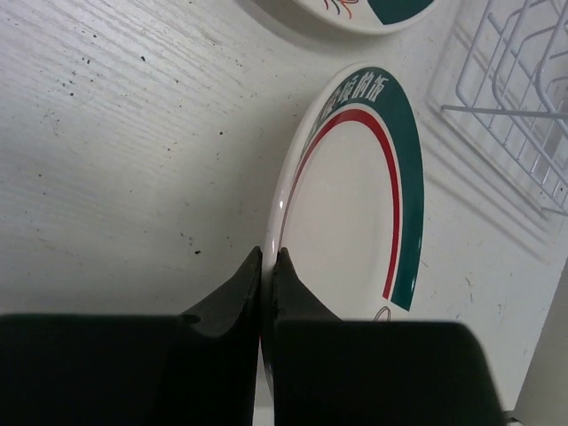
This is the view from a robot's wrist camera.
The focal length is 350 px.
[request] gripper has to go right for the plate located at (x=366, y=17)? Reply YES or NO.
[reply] YES
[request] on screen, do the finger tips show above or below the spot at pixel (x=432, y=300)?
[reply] above
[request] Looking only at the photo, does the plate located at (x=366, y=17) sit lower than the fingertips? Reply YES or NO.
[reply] NO
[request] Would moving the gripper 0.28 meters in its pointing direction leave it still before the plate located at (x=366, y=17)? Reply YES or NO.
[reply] NO
